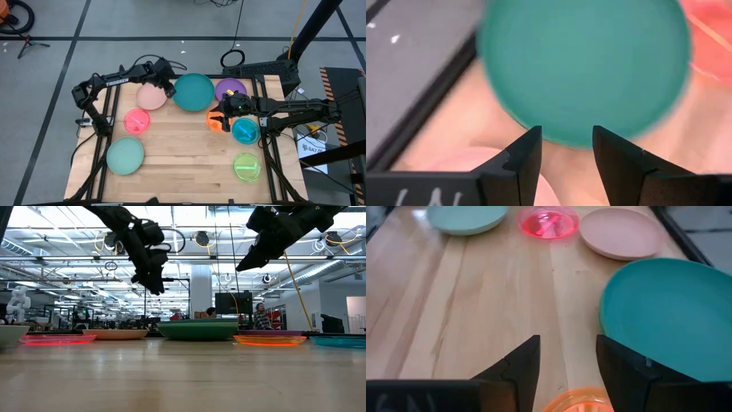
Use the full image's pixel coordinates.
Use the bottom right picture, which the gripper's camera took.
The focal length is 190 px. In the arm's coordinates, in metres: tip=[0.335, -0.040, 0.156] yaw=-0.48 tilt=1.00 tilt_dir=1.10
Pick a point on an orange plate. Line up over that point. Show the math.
Orange plate: at (580, 400)
Where the gripper would land: (559, 399)
Error right in the image ≈ 0.028 m
Error up in the image ≈ -0.002 m
Image right, in the arm's axes = (cos(yaw), sin(yaw)) = (cos(-0.48), sin(-0.48)) = (0.887, -0.462)
Image up, in the arm's axes = (-sin(yaw), cos(yaw)) = (0.462, 0.887)
Move = error right * image right + error up * image up = 0.028 * (0.887, -0.462) + (-0.002) * (0.462, 0.887) = (0.024, -0.015) m
Goal = tip + move = (0.335, -0.040) + (0.024, -0.015) = (0.359, -0.055) m
Distance to move = sqrt(0.024^2 + (-0.015)^2) = 0.028 m
Already lined up (within 0.02 m)? 0.028 >= 0.02, so no
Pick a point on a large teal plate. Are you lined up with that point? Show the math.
Large teal plate: at (668, 314)
Where the gripper would land: (559, 399)
Error right in the image ≈ 0.181 m
Error up in the image ≈ 0.121 m
Image right, in the arm's axes = (cos(yaw), sin(yaw)) = (cos(-0.48), sin(-0.48)) = (0.887, -0.462)
Image up, in the arm's axes = (-sin(yaw), cos(yaw)) = (0.462, 0.887)
Move = error right * image right + error up * image up = 0.181 * (0.887, -0.462) + 0.121 * (0.462, 0.887) = (0.216, 0.024) m
Goal = tip + move = (0.335, -0.040) + (0.216, 0.024) = (0.551, -0.016) m
Distance to move = sqrt(0.216^2 + 0.024^2) = 0.217 m
Lined up (within 0.02 m)? 0.217 >= 0.02, so no
